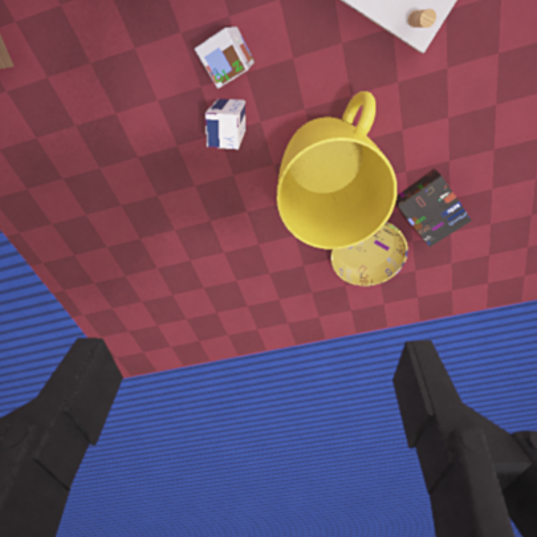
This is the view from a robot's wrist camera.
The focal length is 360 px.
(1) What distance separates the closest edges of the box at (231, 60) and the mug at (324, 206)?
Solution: 6.7 centimeters
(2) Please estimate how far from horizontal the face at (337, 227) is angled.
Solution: 88°
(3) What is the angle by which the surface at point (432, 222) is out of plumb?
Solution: 90°
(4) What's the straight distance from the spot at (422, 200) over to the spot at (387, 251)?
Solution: 7.9 centimeters
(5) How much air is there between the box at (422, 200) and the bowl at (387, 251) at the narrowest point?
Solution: 1.4 centimeters
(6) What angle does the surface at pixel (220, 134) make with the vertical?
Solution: 90°
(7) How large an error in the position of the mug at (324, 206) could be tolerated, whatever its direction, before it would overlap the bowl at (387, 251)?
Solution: 3.2 centimeters
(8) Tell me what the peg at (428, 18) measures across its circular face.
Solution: 1.3 centimeters
